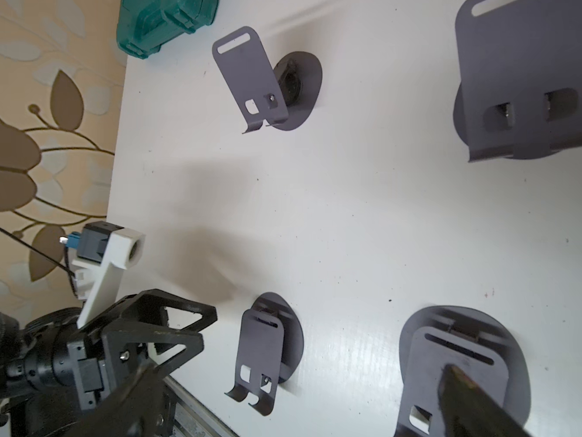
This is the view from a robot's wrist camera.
How far is the surface at 521,434 to the surface at 243,232?
A: 170 millimeters
B: 314 millimeters
C: 92 millimeters
B
What distance is there between the surface at 307,98 and the surface at 55,48?
A: 1144 millimeters
B: 4147 millimeters
C: 601 millimeters
D: 2178 millimeters
C
Along the viewing direction, how far away is the surface at 554,415?
A: 102 millimeters
B: 177 millimeters
B
If you measured from the camera, how much farther would the surface at 75,84 be than the surface at 307,98?
A: 315 millimeters
B: 205 millimeters
A
